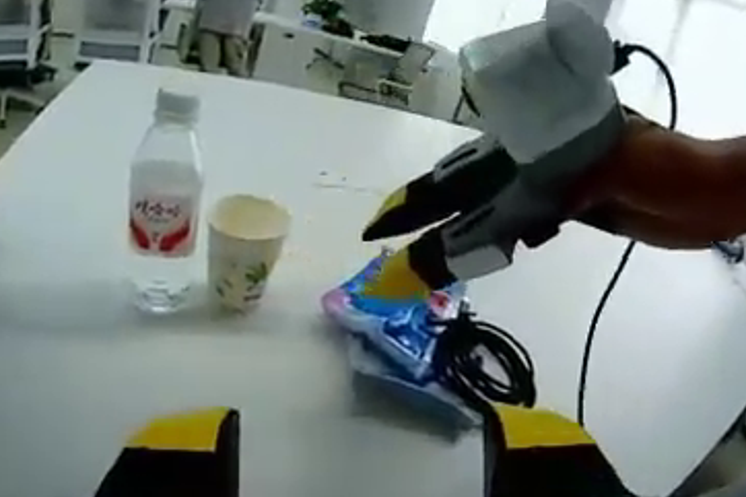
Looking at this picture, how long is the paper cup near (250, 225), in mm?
Somewhere around 95 millimetres.

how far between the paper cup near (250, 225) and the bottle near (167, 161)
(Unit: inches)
Somewhere around 4.3 inches.

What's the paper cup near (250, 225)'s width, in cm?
Maybe 5.5 centimetres.

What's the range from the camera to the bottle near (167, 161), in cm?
Maybe 26.7 centimetres.

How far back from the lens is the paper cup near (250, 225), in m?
It's roughly 0.361 metres from the lens.

